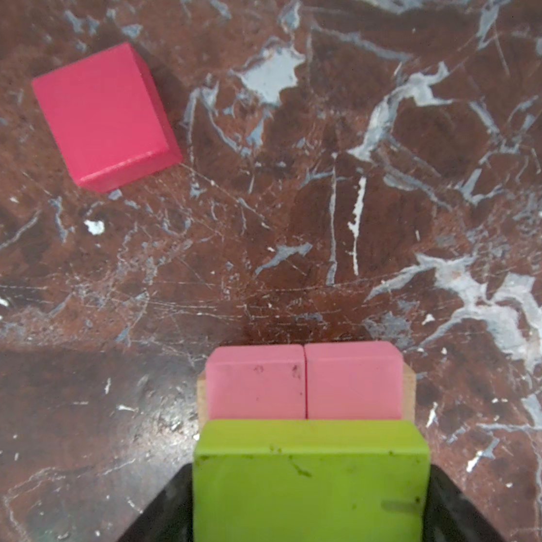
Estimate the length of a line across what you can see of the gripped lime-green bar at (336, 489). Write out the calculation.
True size ≈ 5.9 cm
Opposite edges: (193, 489), (426, 489)
Size in pixels = 426 − 193 = 233 px
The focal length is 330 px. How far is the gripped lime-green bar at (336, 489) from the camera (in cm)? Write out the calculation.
Distance from the camera = focal length × true size ÷ size in pixels = 330 × 5.9 ÷ 233 = 8.4 cm
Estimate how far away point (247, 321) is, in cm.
12.2
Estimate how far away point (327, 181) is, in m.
0.117
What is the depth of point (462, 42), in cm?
11.3
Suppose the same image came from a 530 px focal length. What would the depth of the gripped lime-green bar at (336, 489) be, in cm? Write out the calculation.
Distance from the camera = focal length × true size ÷ size in pixels = 530 × 5.9 ÷ 233 = 13.4 cm
